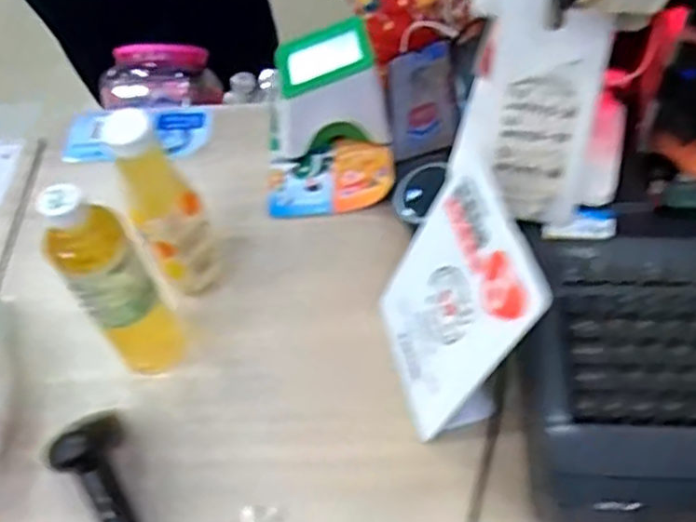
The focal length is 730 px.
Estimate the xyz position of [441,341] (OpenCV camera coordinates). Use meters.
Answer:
(0.077, 0.066, 0.593)

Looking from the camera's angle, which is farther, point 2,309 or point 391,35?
point 391,35

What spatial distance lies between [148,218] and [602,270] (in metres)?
0.376

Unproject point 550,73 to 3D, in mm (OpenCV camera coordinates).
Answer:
(150, -139, 540)

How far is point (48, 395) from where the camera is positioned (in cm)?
66.8

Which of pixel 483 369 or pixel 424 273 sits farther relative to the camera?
pixel 424 273

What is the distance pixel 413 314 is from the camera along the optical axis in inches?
24.91

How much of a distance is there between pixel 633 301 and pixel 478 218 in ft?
0.413

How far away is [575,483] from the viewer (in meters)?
0.494

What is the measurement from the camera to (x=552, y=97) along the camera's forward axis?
0.545 meters

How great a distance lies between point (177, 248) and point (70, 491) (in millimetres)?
227

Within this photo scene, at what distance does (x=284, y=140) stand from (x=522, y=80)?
339 mm

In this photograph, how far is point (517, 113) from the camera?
0.557 meters

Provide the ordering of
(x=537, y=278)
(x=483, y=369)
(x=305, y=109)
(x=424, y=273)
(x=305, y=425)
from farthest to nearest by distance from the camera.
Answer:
(x=305, y=109)
(x=305, y=425)
(x=424, y=273)
(x=483, y=369)
(x=537, y=278)

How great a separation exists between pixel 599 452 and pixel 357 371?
26.3 centimetres

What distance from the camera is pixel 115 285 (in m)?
0.572

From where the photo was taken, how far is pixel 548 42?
0.535m

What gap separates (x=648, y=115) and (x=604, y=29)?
4.39 inches

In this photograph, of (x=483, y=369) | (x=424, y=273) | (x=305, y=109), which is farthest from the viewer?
(x=305, y=109)

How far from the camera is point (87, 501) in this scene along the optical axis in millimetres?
612

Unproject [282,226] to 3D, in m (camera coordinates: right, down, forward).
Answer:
(-0.069, -0.036, 0.777)

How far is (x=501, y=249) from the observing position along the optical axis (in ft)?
1.679

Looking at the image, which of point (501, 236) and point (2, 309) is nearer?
point (501, 236)
